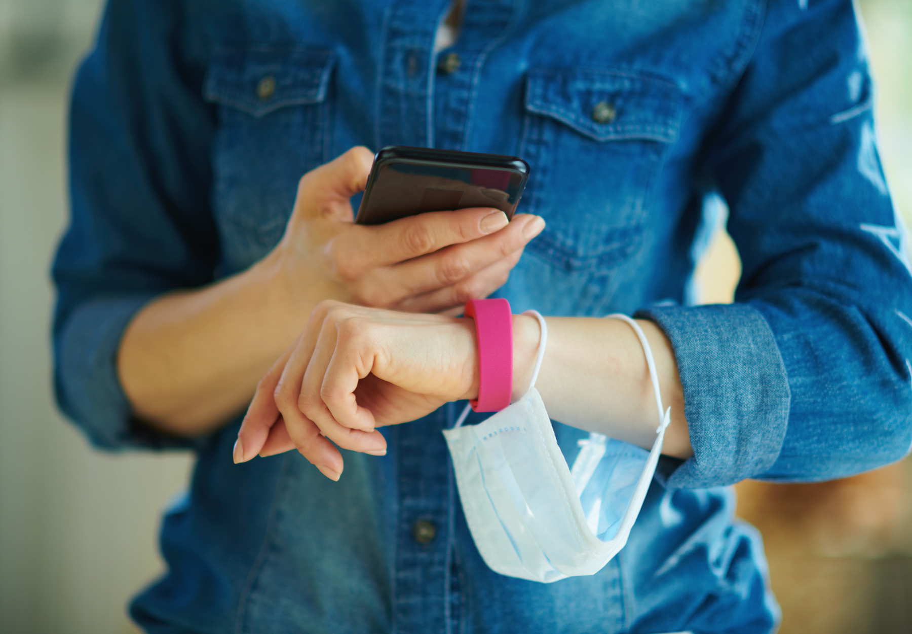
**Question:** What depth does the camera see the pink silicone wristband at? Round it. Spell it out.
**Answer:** thirty-nine centimetres

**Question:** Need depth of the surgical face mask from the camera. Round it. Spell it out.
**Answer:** forty centimetres

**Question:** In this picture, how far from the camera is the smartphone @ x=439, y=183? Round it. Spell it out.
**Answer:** thirty-eight centimetres

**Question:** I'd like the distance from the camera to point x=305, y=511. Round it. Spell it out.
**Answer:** fifty-two centimetres

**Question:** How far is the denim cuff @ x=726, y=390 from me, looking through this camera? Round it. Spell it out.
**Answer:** forty-two centimetres

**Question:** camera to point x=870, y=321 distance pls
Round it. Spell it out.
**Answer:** forty-four centimetres

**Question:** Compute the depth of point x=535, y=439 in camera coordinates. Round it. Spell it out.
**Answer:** forty centimetres

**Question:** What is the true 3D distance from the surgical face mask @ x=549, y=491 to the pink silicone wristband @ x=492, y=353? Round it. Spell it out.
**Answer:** seven centimetres

